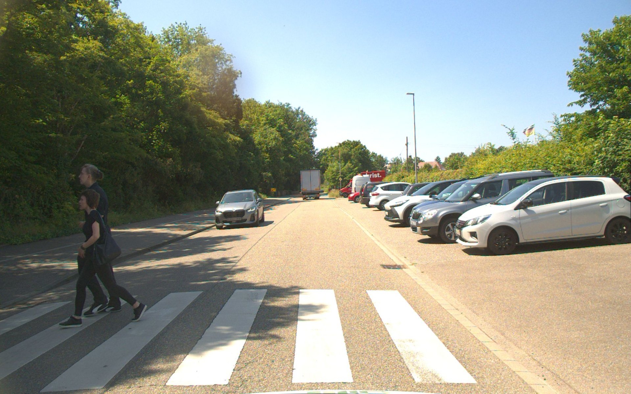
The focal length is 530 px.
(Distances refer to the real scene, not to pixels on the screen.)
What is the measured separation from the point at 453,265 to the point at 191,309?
5.46m

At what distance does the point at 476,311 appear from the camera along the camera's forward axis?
268 inches

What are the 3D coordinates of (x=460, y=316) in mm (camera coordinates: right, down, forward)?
(1741, 1453, 6618)

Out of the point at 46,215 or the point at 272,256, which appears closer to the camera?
the point at 272,256

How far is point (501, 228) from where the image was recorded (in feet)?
37.2

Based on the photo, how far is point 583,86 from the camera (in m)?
27.6

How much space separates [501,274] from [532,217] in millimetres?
2832

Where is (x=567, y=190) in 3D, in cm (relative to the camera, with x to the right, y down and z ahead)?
(536, -7, 1151)

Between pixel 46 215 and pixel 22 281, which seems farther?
pixel 46 215

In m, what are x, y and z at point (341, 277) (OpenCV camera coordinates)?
(0.38, 1.43, 9.52)

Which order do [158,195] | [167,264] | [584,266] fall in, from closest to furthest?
[584,266] → [167,264] → [158,195]

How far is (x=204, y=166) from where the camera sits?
1867 inches

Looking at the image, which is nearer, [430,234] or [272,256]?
[272,256]

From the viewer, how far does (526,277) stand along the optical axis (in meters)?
8.57

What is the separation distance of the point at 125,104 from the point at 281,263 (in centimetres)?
2816

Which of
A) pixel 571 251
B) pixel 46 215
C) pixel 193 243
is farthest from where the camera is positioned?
pixel 46 215

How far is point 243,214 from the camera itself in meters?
22.6

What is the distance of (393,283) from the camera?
8.84m

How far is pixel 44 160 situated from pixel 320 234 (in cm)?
1338

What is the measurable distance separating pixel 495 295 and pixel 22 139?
20125 millimetres

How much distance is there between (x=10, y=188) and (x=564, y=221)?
18444mm

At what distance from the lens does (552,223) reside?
1129 cm

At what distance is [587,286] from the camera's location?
7597 millimetres
